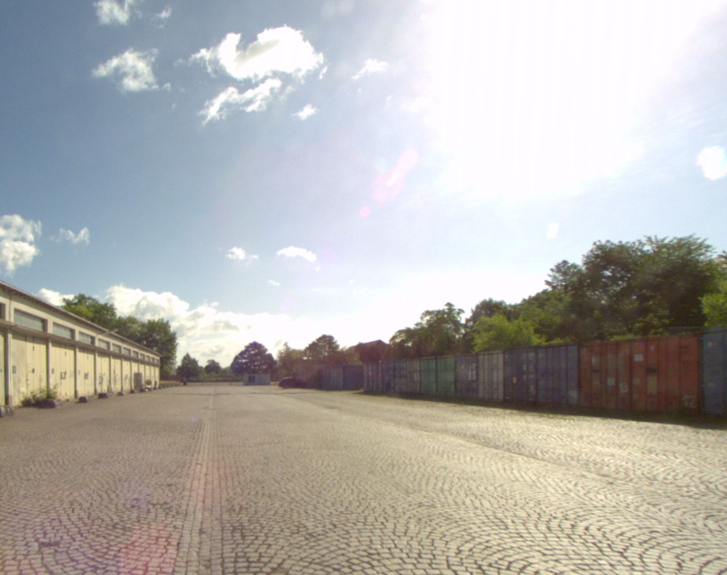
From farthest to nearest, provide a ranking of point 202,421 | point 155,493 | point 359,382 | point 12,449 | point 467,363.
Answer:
point 359,382 → point 467,363 → point 202,421 → point 12,449 → point 155,493

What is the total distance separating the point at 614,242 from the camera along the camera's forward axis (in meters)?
53.3

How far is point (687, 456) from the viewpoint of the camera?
1109 cm

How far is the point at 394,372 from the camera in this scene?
4124 cm

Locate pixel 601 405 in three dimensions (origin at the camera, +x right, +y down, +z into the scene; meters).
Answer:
(8.30, 4.53, 21.47)

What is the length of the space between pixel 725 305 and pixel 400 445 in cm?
1765

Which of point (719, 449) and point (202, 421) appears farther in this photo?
point (202, 421)

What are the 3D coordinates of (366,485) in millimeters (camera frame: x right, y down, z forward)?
(11, 2865, 7377)

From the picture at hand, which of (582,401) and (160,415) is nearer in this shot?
(160,415)

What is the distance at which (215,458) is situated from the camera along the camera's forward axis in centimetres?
969

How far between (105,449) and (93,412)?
37.1 feet

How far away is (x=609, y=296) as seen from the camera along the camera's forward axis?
178ft

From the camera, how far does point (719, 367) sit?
17613mm

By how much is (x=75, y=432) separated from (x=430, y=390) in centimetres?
2578

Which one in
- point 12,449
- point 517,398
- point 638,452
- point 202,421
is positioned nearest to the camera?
point 12,449

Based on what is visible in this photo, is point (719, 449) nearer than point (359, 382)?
Yes

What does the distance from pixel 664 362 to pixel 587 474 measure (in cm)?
1156

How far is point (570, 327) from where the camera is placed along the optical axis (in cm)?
5739

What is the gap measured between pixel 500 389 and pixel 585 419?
972 centimetres

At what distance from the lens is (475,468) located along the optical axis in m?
9.33

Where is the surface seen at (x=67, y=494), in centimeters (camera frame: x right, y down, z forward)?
(-394, 272, 582)

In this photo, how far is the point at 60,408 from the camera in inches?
802

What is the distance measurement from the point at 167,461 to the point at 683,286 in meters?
51.0
